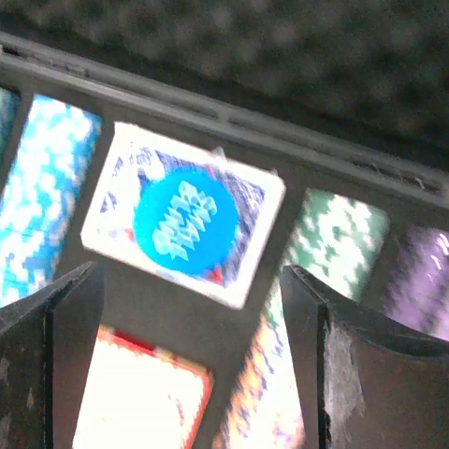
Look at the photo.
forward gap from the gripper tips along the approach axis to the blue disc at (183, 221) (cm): 4.0
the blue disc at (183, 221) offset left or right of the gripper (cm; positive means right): -0.6
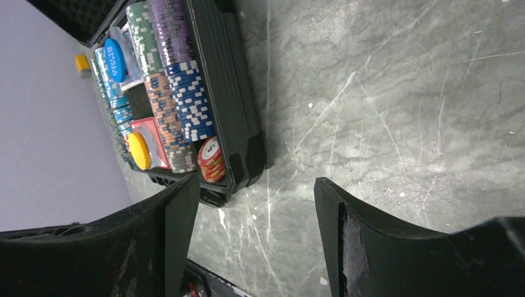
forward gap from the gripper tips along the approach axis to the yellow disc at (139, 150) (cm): 12.9
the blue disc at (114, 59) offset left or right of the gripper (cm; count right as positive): -17.1
